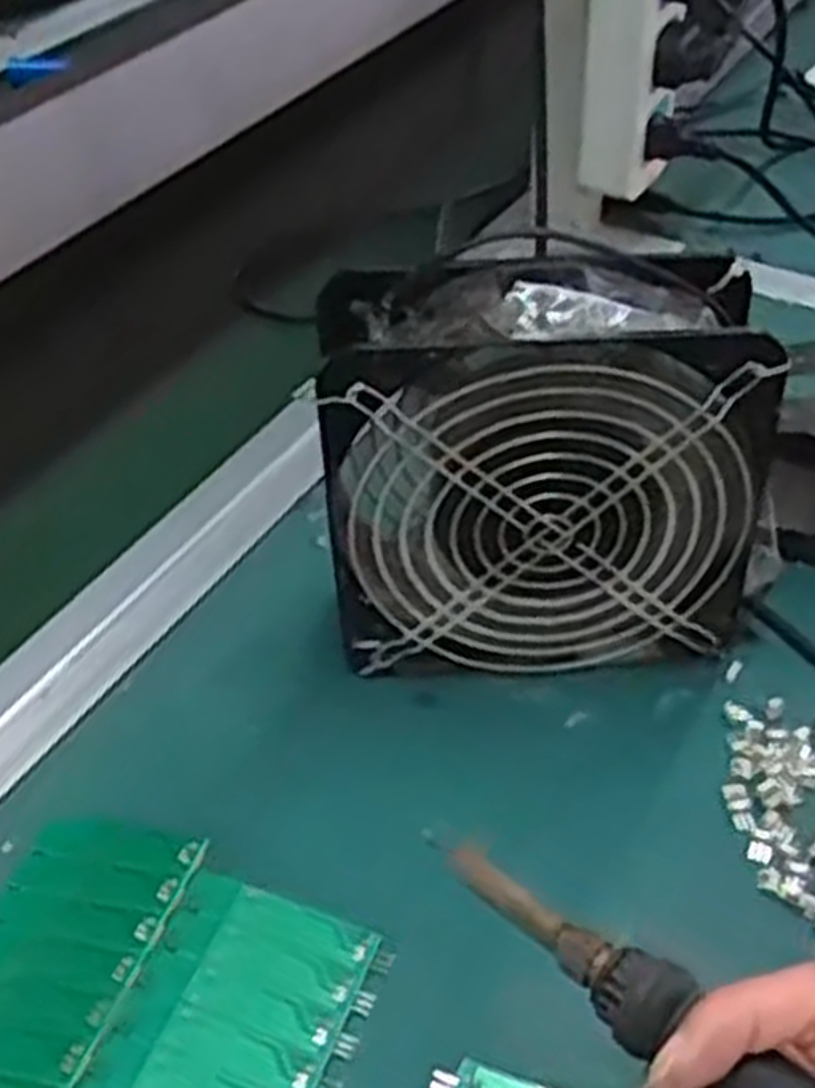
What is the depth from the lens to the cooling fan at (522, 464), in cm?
43.8
